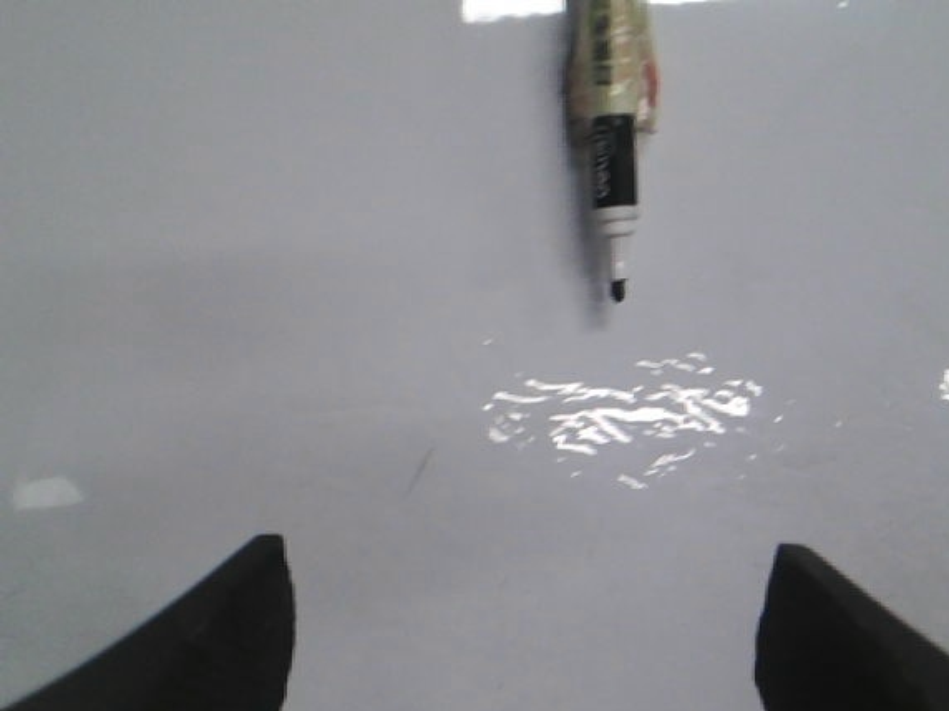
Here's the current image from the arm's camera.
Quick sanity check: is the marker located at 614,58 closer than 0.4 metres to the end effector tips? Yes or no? yes
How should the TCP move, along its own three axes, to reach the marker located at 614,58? right: 0.027 metres / up: 0.071 metres / forward: 0.164 metres
